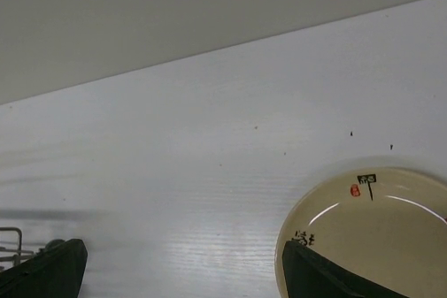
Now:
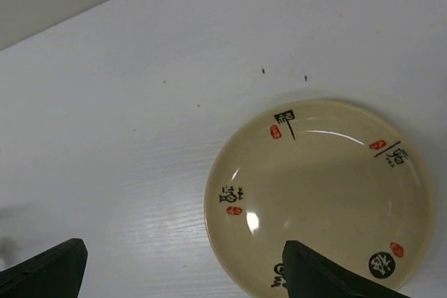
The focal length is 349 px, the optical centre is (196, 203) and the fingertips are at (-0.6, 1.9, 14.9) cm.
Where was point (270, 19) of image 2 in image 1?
[366, 90]
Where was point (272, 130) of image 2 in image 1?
[352, 188]
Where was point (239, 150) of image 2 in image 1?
[318, 201]
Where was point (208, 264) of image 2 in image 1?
out of view
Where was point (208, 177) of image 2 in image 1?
[285, 219]
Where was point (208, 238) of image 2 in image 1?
[275, 274]
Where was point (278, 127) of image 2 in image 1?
[358, 187]
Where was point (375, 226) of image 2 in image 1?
[440, 295]
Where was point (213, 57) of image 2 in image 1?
[306, 114]
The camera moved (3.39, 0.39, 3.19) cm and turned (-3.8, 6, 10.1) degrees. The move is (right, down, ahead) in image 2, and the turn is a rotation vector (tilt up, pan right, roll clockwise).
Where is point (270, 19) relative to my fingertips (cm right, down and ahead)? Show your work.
In image 1: (366, 90)
Lens distortion: small
Corrected for the turn = (366, 90) rotated by (3.8, -6, -10.1) degrees = (303, 44)
Parallax in x = 303 - 270 = 33 px
Pixels from centre = 303 - 196 = 107 px
Depth = (focal length × move right - pixels from centre × move ahead) / parallax = (349 × 3.39 - 107 × 3.19) / 33 = (1183.11 - 341.33) / 33 = 841.78 / 33 = 25.5 cm
Right of the camera ≈ 5.5 cm
Down from the camera ≈ -13.6 cm
Offset = (right, down, depth) - fingertips = (5.5, -13.6, 25.5) - (-0.6, 1.9, 14.9) = (6.1, -15.5, 10.6) cm
Is that point where the fingertips would close? no
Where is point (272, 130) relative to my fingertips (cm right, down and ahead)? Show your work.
In image 1: (352, 188)
Lens distortion: small
Corrected for the turn = (352, 188) rotated by (3.8, -6, -10.1) degrees = (304, 143)
Parallax in x = 304 - 272 = 32 px
Pixels from centre = 304 - 196 = 108 px
Depth = (focal length × move right - pixels from centre × move ahead) / parallax = (349 × 3.39 - 108 × 3.19) / 32 = (1183.11 - 344.52) / 32 = 838.59 / 32 = 26.2 cm
Right of the camera = (x - centre x) × depth / focal length = (272 - 196) × 26.2 / 349 = 5.7 cm
Down from the camera = (y - centre y) × depth / focal length = (130 - 203) × 26.2 / 349 = -5.5 cm
Offset = (right, down, depth) - fingertips = (5.7, -5.5, 26.2) - (-0.6, 1.9, 14.9) = (6.3, -7.4, 11.3) cm
Is that point where the fingertips would close? no
